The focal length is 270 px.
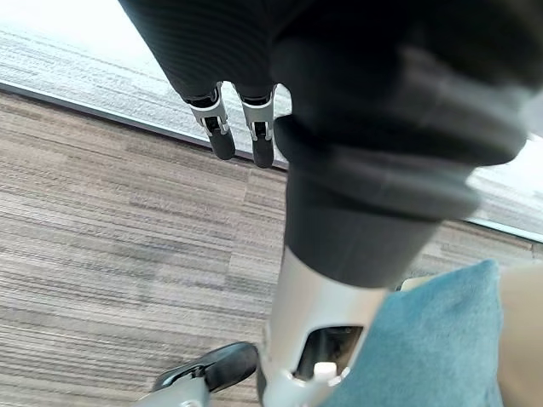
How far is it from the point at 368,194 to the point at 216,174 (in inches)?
23.76

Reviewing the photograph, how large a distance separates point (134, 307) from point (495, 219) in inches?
38.80

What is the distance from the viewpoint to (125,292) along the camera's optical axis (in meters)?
0.506

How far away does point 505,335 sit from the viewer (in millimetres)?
170

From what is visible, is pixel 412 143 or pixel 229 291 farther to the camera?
pixel 229 291

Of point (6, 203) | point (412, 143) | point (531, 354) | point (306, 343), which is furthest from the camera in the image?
point (6, 203)

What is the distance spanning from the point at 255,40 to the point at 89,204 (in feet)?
1.940

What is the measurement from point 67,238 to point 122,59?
0.420m

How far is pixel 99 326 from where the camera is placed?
478 mm

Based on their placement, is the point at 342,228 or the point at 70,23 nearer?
the point at 342,228

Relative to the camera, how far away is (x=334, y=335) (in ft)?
0.227

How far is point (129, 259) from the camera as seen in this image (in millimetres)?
526

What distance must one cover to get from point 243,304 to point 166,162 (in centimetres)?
35.7

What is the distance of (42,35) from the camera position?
60.9cm

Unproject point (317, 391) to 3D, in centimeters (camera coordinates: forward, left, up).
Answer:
(7.5, -1.3, -5.5)

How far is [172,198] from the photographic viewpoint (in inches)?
23.09

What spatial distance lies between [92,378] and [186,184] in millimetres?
396

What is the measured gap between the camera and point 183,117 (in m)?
0.638

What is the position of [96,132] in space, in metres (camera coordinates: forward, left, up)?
(0.595, 0.375, 0.152)

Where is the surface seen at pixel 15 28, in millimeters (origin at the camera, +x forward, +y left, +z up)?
(598, 553, 379)

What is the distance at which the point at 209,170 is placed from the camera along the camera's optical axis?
632 millimetres

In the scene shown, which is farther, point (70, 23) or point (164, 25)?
point (70, 23)

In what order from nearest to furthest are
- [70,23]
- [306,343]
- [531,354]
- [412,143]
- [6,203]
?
[412,143]
[306,343]
[531,354]
[6,203]
[70,23]
